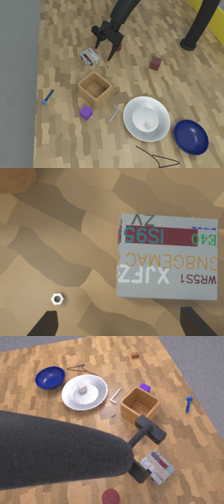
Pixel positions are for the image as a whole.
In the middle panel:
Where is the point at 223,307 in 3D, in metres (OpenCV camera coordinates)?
(0.109, 0.054, 0.188)

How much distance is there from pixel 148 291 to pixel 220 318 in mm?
86

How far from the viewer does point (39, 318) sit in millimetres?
179

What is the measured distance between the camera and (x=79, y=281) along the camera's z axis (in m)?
0.183

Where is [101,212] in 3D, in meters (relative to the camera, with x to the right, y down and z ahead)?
(-0.011, -0.037, 0.188)

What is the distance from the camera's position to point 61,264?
183 mm

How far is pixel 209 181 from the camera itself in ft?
0.640

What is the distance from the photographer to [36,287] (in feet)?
0.591

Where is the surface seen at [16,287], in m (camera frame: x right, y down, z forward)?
(-0.087, 0.033, 0.179)

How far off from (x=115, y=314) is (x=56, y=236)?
0.092 metres

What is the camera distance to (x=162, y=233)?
0.534 feet

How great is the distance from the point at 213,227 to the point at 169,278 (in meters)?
0.058

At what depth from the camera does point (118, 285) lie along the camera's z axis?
158 mm

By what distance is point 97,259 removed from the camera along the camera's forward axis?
0.185 m

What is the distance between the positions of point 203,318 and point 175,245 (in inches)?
3.21

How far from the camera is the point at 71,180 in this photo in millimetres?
188

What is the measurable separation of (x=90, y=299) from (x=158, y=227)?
0.089m
